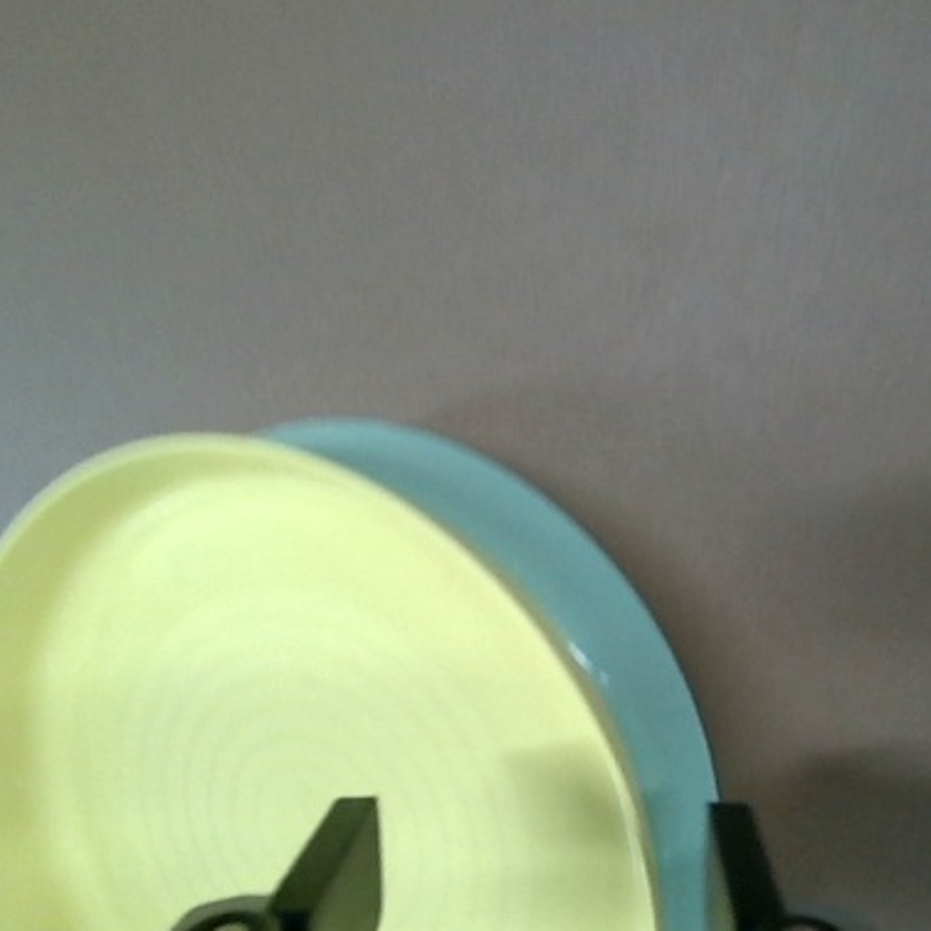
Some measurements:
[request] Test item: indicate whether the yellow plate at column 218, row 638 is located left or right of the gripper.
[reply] left
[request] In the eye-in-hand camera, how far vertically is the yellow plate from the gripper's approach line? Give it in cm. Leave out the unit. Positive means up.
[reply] 1.9
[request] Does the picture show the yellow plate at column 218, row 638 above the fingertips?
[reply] yes
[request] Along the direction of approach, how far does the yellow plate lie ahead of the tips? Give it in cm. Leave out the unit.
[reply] 7.2
